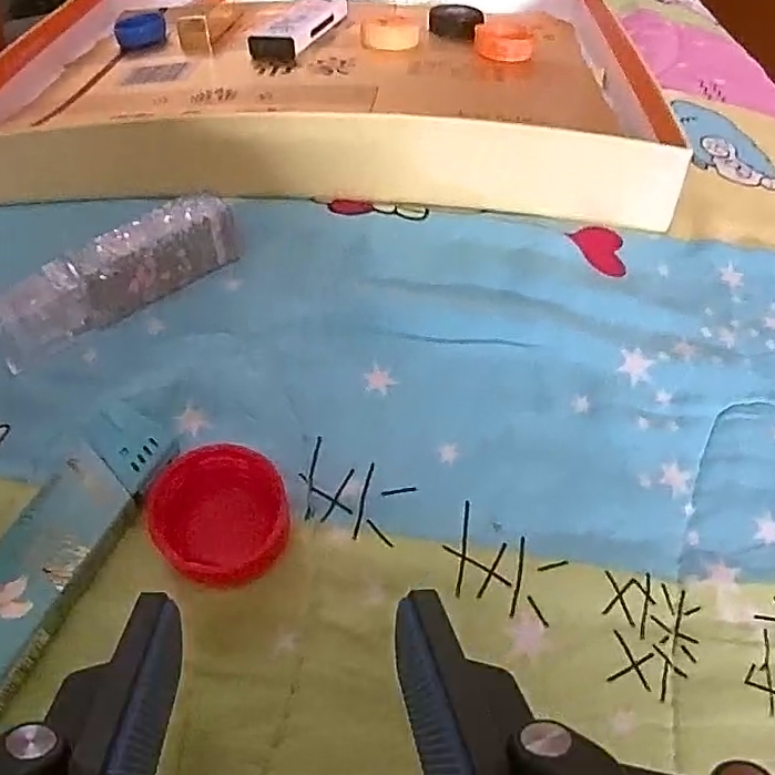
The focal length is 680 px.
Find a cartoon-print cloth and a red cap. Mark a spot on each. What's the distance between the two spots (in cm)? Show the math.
Cartoon-print cloth: pixel (685, 482), depth ≈ 14.6 cm
Red cap: pixel (217, 508), depth ≈ 15.1 cm
Difference across the image ≈ 11.3 cm
Depth difference = 15.1 - 14.6 = 0.5 cm
Distance = √(difference across the image² + depth difference²) = √(11.3² + 0.5²) = 11.3 cm
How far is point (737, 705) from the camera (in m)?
0.112
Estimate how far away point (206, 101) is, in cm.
26.8
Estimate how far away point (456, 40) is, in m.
0.303
